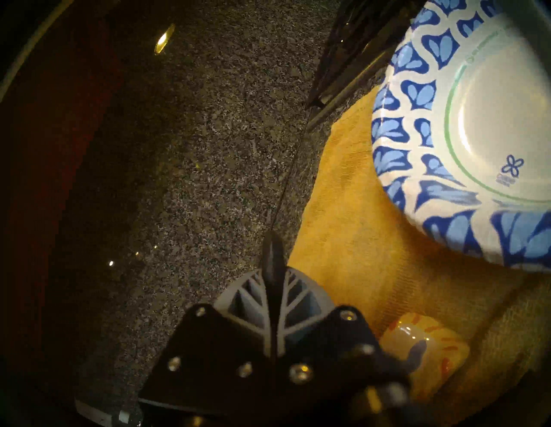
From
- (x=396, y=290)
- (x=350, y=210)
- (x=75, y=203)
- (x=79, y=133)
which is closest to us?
(x=396, y=290)

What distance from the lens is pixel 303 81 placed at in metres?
0.534

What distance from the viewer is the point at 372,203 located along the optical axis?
0.559ft

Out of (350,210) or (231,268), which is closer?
(350,210)

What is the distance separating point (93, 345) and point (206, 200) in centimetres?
42.4

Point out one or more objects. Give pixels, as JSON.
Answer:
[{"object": "bowl", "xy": [402, 143]}, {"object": "thin dark handle", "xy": [273, 256]}]

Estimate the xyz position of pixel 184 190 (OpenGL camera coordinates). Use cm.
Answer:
(-19.7, 5.2, -44.6)

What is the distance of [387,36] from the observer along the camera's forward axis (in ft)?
0.715

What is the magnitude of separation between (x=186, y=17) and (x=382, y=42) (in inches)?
21.46

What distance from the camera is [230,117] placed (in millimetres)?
480

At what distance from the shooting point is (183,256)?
0.438m

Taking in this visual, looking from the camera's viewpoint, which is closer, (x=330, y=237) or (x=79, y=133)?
(x=330, y=237)

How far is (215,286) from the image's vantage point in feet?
1.483

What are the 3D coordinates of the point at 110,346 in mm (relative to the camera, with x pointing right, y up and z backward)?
(-366, -294, -382)

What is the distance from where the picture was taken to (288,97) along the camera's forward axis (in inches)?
20.49

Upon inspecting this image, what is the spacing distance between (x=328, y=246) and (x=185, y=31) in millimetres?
636

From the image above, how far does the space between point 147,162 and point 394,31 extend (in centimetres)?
49.0

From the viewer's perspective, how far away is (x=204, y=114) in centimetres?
46.4
